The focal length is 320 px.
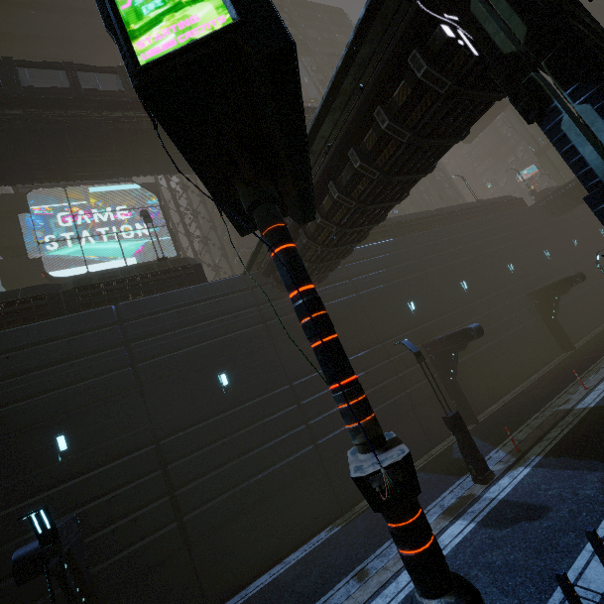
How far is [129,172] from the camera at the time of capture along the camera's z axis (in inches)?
846

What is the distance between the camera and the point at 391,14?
689cm

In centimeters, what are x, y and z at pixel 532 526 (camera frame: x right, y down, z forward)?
(607, 592, 847)

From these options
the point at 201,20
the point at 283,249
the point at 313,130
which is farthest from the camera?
the point at 313,130

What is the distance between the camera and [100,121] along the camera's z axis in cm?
1769

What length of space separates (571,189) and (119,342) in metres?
37.2

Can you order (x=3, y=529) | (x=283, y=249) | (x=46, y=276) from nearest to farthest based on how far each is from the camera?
(x=283, y=249) < (x=3, y=529) < (x=46, y=276)

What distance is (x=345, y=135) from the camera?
9.03m

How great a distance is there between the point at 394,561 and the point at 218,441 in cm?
735

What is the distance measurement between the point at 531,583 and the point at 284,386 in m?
10.3

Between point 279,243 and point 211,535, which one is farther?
point 211,535

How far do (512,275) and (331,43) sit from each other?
48.3 m

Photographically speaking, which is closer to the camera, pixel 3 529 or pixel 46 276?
pixel 3 529

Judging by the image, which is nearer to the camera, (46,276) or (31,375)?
(31,375)

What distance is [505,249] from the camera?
2591cm

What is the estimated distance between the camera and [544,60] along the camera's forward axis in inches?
216

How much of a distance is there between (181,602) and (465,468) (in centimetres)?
1153

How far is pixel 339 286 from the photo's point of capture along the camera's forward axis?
718 inches

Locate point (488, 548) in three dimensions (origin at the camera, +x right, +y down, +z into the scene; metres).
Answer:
(4.85, 6.44, 8.35)

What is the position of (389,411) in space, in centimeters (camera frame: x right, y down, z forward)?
(445, 558, 1633)

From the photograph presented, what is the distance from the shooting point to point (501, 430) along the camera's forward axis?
15105 millimetres

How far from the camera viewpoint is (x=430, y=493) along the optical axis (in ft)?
40.4

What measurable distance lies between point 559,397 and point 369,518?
11.4 metres
